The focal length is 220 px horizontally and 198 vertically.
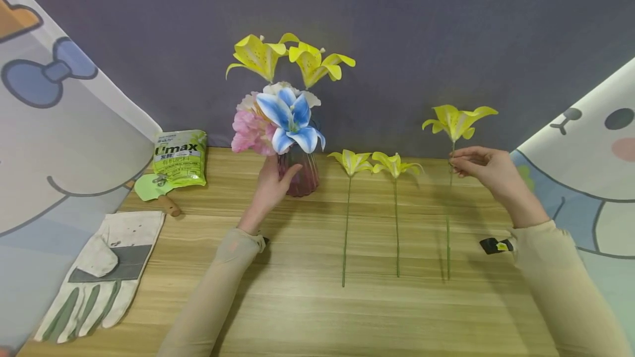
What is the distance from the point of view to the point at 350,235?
0.505 meters

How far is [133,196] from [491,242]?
766 millimetres

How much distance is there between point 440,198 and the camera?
576mm

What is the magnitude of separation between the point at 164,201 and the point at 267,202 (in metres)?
0.292

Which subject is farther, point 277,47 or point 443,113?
point 443,113

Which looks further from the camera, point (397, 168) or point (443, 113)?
point (397, 168)

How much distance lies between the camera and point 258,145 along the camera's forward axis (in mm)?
362

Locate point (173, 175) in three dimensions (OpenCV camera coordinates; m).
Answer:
(-0.366, -0.007, 0.561)

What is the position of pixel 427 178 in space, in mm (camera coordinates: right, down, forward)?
(298, 0, 615)

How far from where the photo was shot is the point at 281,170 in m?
0.481

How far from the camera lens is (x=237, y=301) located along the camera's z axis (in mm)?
419

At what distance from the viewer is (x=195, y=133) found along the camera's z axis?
2.060 ft

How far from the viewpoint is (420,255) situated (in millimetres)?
481

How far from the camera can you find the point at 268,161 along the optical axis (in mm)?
444

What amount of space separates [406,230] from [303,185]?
26.4cm

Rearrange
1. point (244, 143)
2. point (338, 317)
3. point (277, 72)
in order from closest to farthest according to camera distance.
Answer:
point (244, 143), point (338, 317), point (277, 72)

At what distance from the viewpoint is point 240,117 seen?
35.0cm

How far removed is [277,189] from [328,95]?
3.093 ft

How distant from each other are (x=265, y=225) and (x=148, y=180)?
0.333m

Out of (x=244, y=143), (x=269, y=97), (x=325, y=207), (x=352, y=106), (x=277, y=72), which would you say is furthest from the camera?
(x=352, y=106)

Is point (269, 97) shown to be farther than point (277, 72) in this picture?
No

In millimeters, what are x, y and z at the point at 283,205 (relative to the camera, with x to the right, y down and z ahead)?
(-88, 73, 551)

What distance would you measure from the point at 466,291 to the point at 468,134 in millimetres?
357
